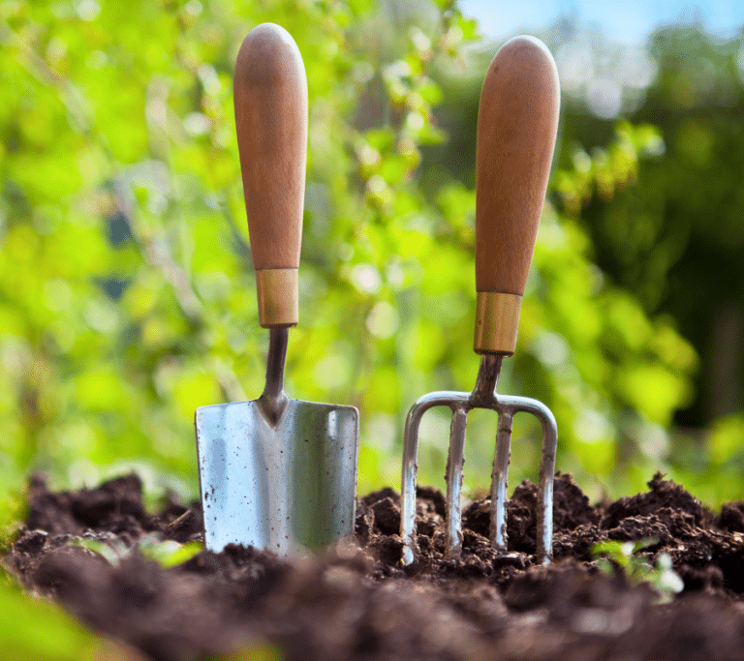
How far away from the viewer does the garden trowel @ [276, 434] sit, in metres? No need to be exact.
~0.51 m.
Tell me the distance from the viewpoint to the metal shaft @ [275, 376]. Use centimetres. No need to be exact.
~52 cm.
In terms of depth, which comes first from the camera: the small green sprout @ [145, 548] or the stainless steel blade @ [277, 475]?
The small green sprout.
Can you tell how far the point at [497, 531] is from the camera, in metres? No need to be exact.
~0.48 m.
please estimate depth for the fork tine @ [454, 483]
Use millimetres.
~486 mm.
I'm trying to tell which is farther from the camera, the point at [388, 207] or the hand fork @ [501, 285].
The point at [388, 207].
